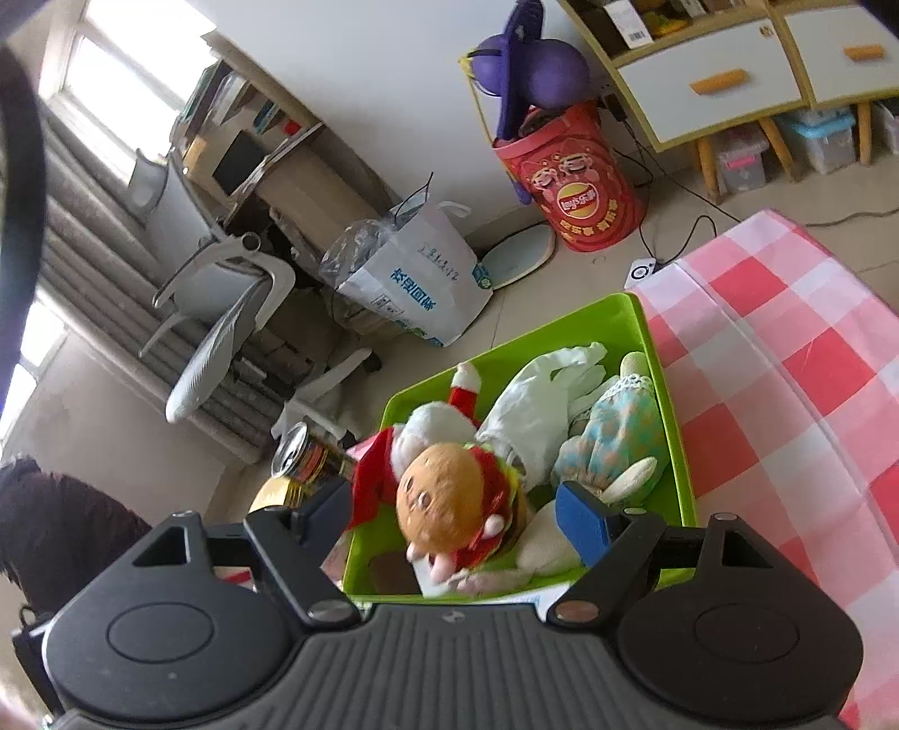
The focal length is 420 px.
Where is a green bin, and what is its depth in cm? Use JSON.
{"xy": [613, 320], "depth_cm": 29.8}
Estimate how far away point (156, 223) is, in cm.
113.7
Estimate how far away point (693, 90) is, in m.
0.535
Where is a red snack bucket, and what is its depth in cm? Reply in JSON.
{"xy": [563, 163], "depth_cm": 79.6}
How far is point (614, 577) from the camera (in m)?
0.065
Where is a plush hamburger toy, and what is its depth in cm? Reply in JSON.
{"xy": [460, 497], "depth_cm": 21.3}
